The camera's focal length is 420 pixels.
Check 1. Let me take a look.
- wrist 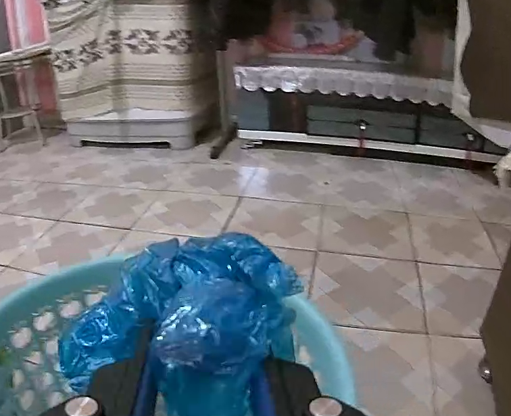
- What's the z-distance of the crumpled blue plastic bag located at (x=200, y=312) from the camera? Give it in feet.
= 0.3
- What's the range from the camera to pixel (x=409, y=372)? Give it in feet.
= 2.7
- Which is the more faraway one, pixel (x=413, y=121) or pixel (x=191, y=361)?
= pixel (x=413, y=121)
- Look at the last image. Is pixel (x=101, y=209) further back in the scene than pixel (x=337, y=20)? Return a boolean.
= false
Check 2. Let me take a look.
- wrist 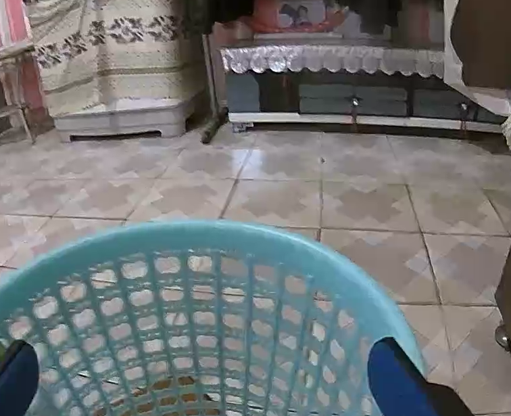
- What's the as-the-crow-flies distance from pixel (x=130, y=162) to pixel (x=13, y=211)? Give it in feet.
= 1.8
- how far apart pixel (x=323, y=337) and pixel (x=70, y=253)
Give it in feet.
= 0.6
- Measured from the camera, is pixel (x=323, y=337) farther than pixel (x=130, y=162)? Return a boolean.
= false
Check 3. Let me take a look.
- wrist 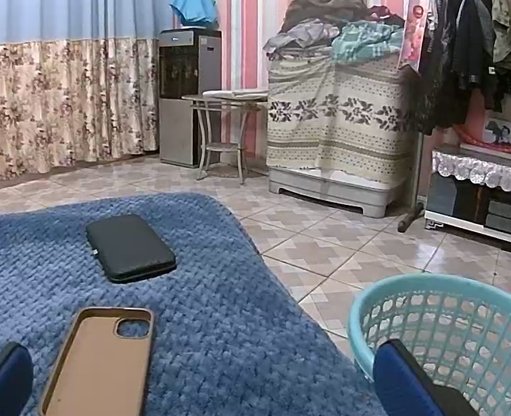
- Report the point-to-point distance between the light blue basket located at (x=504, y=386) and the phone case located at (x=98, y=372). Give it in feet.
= 1.5
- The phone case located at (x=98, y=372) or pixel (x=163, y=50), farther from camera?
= pixel (x=163, y=50)
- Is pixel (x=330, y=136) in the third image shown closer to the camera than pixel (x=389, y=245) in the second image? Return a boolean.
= false
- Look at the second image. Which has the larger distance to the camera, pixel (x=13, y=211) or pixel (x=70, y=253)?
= pixel (x=13, y=211)
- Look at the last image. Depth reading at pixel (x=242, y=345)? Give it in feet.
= 1.1
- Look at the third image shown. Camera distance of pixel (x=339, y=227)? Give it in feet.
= 6.7
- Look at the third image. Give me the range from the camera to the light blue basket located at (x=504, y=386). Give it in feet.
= 1.3
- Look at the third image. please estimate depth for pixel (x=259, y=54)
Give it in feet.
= 9.4
